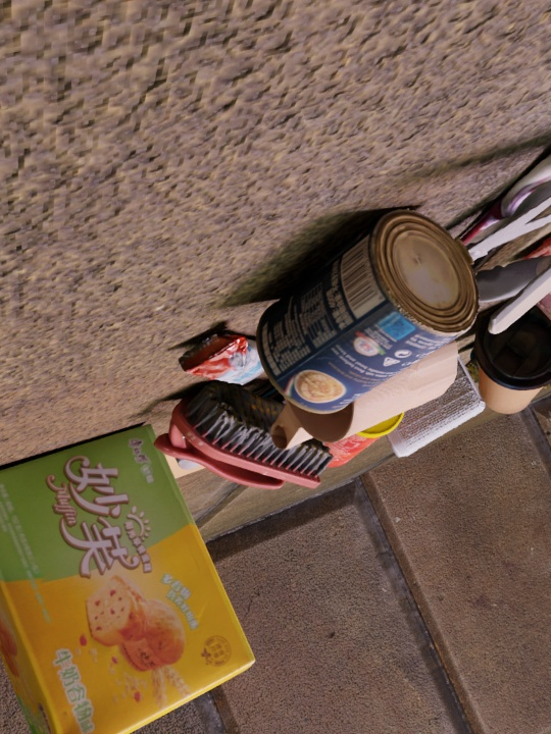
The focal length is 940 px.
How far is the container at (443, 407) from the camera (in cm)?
107.2
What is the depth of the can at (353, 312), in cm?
51.9
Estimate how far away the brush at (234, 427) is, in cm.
73.8
